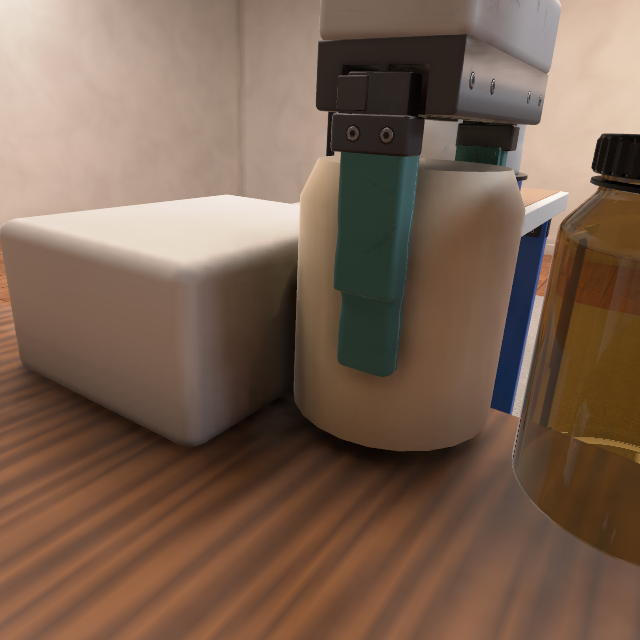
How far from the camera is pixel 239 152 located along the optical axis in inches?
229.25

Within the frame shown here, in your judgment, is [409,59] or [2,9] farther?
[2,9]

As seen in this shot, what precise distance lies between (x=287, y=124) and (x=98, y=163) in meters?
1.953

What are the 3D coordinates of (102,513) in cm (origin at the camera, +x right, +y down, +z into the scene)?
(-7.2, 6.4, 17.4)

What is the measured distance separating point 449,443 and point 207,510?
9.6cm

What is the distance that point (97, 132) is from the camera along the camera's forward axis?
434.8cm

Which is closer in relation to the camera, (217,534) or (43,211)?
(217,534)

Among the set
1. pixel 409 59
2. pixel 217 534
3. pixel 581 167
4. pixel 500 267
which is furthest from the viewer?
pixel 581 167

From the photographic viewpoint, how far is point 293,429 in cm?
22.7

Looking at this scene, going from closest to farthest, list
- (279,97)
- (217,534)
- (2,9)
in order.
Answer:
(217,534) → (2,9) → (279,97)

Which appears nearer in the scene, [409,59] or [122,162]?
[409,59]

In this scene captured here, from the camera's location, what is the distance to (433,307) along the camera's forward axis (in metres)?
0.185

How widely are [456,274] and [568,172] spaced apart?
179.44 inches

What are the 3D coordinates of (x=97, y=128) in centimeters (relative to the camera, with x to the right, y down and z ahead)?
(-183.2, -157.7, 434.0)

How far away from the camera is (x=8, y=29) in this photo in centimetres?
362.2

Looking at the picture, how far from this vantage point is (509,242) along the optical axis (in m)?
0.191

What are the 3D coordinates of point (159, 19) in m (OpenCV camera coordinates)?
(-1.400, -2.622, 4.599)

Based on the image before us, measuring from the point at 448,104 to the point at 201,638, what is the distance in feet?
0.507

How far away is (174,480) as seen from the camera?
19.1cm

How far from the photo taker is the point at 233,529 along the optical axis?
0.557 ft

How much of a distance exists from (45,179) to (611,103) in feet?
14.116

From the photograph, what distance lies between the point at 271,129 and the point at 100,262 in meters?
5.707

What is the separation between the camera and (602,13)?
376.7cm
